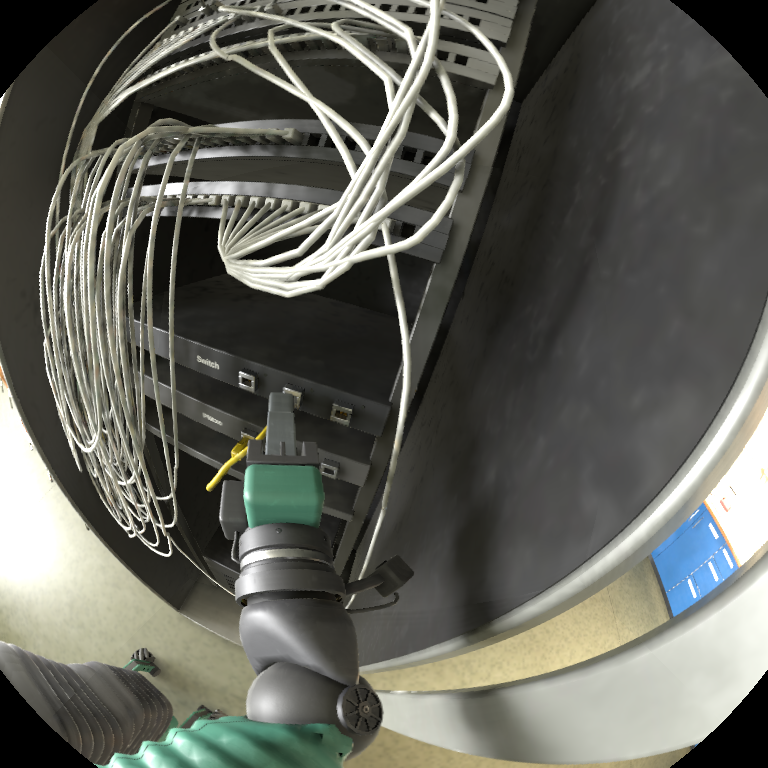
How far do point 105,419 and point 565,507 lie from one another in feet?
1.567

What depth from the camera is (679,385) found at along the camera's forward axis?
0.075 metres

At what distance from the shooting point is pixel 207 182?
8.52 inches

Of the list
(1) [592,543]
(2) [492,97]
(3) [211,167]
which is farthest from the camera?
(3) [211,167]

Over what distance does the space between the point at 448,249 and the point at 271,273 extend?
15.4 centimetres

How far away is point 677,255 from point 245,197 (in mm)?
322

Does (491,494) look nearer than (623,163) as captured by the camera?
No

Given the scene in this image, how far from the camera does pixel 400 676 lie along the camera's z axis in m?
0.855

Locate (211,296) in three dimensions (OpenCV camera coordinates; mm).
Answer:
(-323, -164, 457)

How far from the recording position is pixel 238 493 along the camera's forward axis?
0.175 metres

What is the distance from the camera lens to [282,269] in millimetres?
170

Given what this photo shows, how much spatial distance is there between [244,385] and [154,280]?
0.456 m

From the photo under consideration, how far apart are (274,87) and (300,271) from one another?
31.6cm

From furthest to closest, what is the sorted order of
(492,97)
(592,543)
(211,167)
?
(211,167) → (492,97) → (592,543)

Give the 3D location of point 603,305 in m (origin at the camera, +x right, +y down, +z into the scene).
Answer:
(0.139, -0.050, 0.141)

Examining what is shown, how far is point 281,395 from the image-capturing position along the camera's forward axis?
0.278 m

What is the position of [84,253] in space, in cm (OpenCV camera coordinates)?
(-26.2, -11.4, 13.4)

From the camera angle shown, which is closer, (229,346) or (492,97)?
(492,97)

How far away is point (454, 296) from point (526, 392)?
547mm

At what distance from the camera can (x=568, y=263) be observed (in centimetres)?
19.5

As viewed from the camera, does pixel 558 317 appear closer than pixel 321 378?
Yes

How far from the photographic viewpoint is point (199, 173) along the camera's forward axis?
1.012ft

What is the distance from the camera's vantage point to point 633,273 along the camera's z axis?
0.371ft
